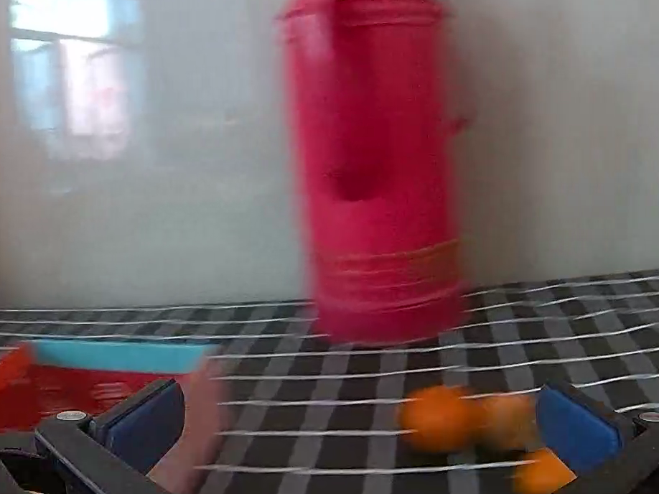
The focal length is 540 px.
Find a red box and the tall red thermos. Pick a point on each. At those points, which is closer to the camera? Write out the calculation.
Red box: at (19, 390), depth ≈ 33.1 cm
Tall red thermos: at (377, 161), depth ≈ 40.5 cm
Comparison: 33.1 < 40.5
Closer: red box
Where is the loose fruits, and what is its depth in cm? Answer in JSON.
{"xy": [438, 419], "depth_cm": 28.2}
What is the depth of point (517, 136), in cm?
53.4
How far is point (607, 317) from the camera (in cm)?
43.8
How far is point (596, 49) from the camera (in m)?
0.501
